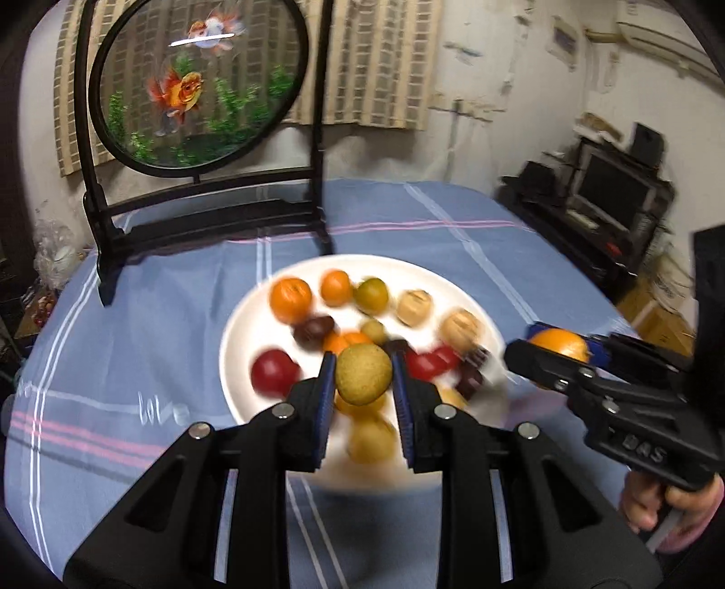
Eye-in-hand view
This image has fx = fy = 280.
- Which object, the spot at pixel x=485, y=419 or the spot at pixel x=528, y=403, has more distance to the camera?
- the spot at pixel x=528, y=403
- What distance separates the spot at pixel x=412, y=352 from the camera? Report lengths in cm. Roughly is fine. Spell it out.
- twenty-one centimetres
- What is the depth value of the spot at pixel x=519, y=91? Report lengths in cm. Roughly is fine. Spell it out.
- ninety-two centimetres
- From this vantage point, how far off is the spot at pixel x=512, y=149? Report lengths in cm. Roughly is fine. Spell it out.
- one hundred twelve centimetres
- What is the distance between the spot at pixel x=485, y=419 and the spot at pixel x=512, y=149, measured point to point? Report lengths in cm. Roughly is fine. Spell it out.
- one hundred thirty-eight centimetres
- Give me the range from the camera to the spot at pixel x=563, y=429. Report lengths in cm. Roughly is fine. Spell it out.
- twenty centimetres
